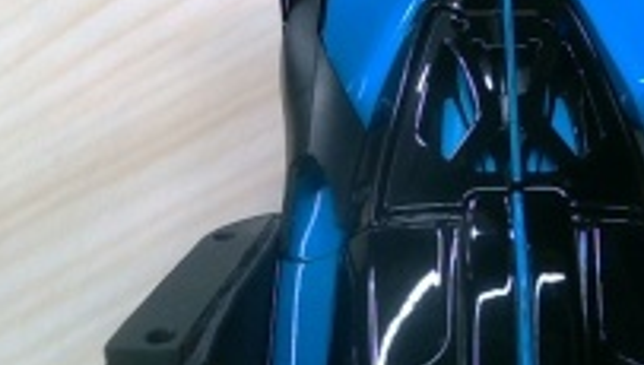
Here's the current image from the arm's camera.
In terms of distance from the camera, by what margin does the surface at (138, 96) exceed the surface at (617, 242)?
a. 25.7 centimetres b. 8.1 centimetres c. 4.6 centimetres d. 14.5 centimetres
-> b. 8.1 centimetres
need distance the surface at (617, 242) to the surface at (258, 268)
a. 8.8 centimetres b. 4.3 centimetres
-> b. 4.3 centimetres
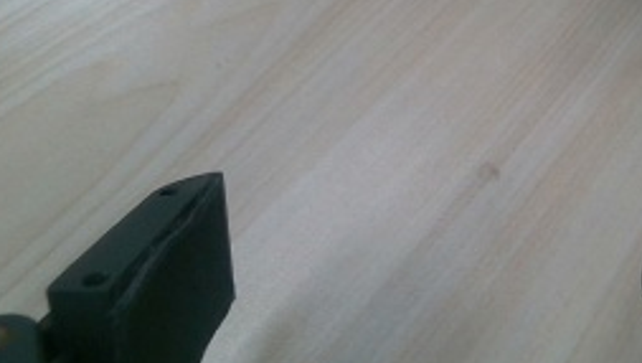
need distance the surface at (44, 341) to the surface at (452, 26)
a. 14.8 centimetres b. 6.8 centimetres
-> a. 14.8 centimetres
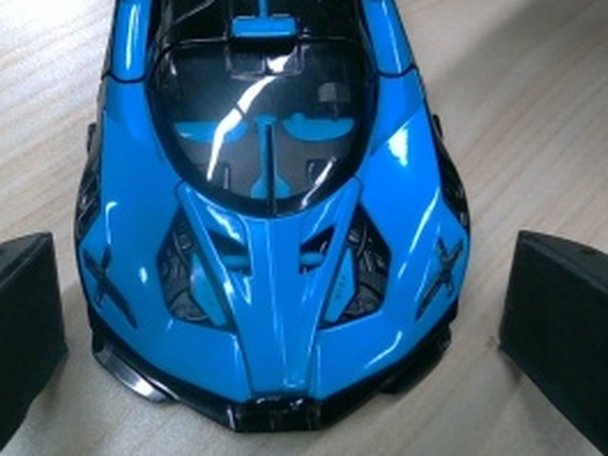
need distance the surface at (79, 54) to the surface at (12, 1)
a. 3.1 centimetres b. 5.0 centimetres c. 8.1 centimetres
-> a. 3.1 centimetres
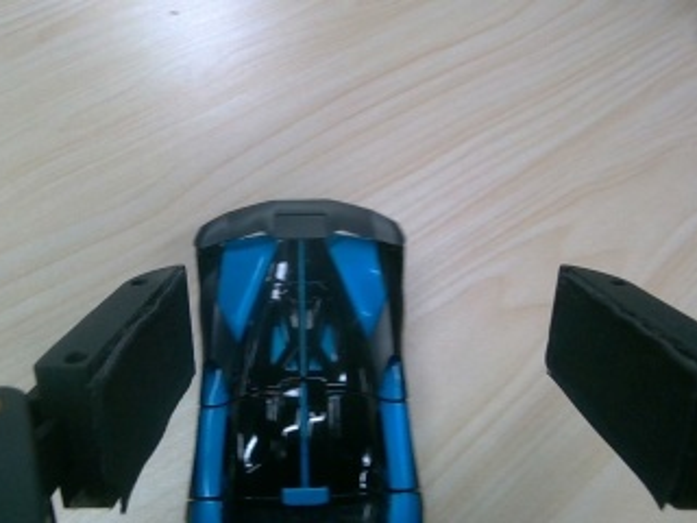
need distance the surface at (349, 423) to the surface at (358, 439)
-> 0.5 centimetres
